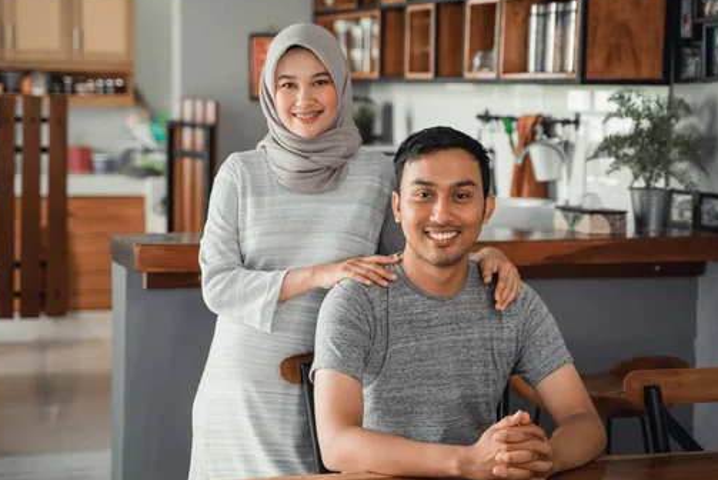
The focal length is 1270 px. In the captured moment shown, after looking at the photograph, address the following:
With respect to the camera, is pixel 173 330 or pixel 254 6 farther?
pixel 254 6

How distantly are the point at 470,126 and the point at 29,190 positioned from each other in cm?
252

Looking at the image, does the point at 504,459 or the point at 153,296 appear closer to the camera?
the point at 504,459

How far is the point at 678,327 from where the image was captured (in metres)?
4.30

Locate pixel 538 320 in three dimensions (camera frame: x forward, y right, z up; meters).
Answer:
(2.40, 0.34, -0.15)

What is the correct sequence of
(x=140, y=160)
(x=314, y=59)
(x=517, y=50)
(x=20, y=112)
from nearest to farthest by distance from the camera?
(x=314, y=59) < (x=517, y=50) < (x=20, y=112) < (x=140, y=160)

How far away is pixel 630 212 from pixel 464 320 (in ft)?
8.75

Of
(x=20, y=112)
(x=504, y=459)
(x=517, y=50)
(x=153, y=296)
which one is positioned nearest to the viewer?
(x=504, y=459)

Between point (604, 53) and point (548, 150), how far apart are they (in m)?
0.67

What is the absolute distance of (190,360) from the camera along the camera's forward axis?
3.67 m

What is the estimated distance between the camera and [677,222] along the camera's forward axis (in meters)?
4.37

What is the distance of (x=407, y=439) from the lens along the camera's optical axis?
2.12 m

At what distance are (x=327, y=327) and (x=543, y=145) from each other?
3.03 meters

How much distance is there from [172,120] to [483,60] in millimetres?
2445

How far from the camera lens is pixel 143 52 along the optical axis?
31.9 ft

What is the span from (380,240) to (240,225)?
0.32 m

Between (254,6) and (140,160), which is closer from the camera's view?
(254,6)

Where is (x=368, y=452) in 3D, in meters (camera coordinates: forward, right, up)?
(2.08, 0.02, -0.35)

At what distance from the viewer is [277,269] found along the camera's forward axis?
2678mm

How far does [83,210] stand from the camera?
27.9 ft

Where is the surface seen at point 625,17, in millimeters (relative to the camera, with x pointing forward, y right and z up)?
(4549, 959, 797)

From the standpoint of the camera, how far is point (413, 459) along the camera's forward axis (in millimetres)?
2030

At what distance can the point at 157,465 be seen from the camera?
3638 millimetres
